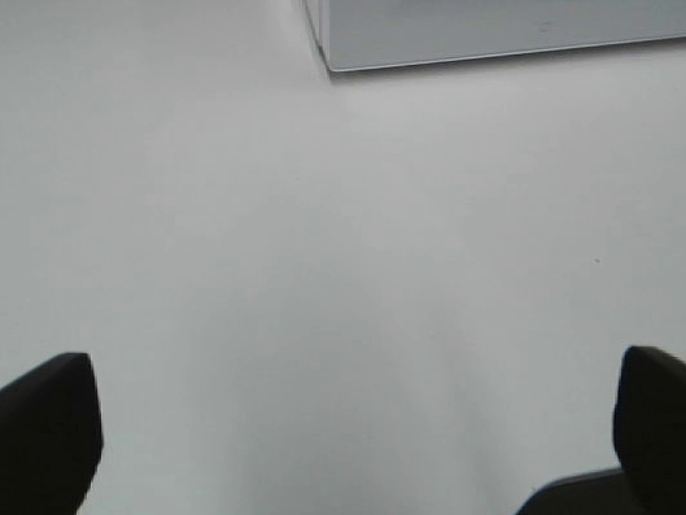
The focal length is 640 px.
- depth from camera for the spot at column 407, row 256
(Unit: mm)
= 420
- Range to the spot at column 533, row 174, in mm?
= 463
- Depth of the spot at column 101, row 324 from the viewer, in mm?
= 388
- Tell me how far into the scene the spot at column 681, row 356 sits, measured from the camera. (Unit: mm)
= 382
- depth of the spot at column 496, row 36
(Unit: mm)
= 509
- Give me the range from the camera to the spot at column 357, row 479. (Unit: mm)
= 337
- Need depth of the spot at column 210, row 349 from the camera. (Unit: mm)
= 379
